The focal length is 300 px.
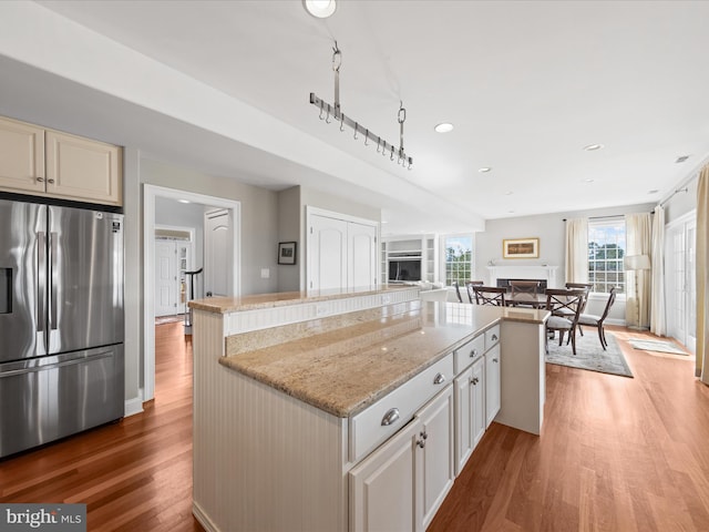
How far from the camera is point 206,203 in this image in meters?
3.33

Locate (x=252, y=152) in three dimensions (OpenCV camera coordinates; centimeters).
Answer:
(-88, -97, 257)

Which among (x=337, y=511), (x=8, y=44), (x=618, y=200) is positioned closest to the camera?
(x=337, y=511)

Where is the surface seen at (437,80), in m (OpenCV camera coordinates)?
(0.57, -1.29, 2.08)

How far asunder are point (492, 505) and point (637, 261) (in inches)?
241

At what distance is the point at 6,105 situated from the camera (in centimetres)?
186

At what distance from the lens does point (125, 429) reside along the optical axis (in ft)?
7.88

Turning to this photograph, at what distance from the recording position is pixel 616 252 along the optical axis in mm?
6441

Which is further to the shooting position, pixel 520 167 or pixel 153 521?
pixel 520 167

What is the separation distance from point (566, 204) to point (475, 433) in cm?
594

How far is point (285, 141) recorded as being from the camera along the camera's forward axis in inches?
106

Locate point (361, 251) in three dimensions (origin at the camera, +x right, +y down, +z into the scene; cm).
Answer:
(11, -24, 479)

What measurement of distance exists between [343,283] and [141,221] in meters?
2.56

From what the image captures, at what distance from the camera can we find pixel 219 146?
2.46 meters

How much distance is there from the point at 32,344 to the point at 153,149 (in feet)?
5.57

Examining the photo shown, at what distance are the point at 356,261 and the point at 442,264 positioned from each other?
4984mm

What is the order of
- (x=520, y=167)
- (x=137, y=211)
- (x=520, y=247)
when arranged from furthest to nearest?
(x=520, y=247)
(x=520, y=167)
(x=137, y=211)

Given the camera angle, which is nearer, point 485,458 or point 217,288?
point 485,458

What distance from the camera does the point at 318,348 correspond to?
4.85 ft

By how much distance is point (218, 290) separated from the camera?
415 centimetres

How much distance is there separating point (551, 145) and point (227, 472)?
154 inches

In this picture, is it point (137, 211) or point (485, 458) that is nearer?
point (485, 458)

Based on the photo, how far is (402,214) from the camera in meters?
5.61
